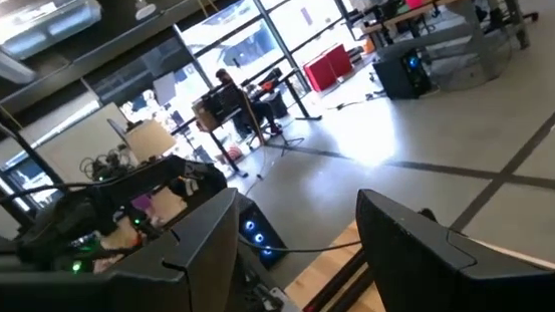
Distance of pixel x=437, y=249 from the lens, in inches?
2.7 in
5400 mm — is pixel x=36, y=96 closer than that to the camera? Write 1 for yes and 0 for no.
1
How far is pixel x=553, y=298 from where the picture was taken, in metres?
0.043 m
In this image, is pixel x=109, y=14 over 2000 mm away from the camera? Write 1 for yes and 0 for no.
1
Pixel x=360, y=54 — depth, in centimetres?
537.5 cm
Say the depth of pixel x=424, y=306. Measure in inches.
2.8 in
